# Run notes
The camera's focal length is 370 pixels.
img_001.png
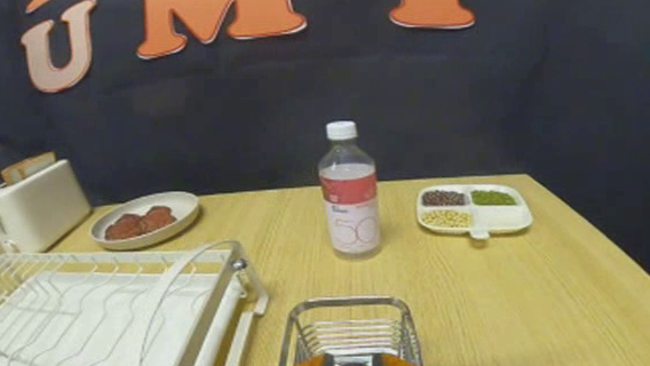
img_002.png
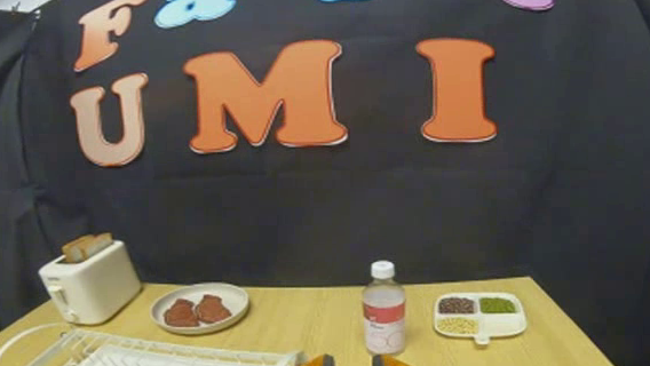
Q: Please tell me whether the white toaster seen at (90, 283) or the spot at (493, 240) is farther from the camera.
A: the spot at (493, 240)
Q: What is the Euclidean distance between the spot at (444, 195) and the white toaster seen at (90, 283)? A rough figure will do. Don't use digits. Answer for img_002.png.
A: seventy-two centimetres
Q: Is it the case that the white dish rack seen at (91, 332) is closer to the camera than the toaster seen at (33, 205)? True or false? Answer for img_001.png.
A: true
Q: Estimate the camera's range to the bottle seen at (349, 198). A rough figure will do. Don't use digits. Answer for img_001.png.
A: thirty-nine centimetres
